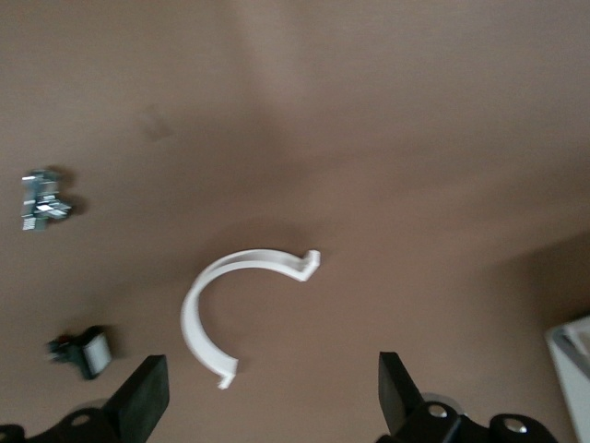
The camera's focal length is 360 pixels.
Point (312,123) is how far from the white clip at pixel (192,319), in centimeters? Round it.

24

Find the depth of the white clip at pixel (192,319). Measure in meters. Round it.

0.39

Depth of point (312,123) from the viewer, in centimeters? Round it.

32

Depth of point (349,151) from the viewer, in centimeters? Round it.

33

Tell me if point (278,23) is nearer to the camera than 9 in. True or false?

False

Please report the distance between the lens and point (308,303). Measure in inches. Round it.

16

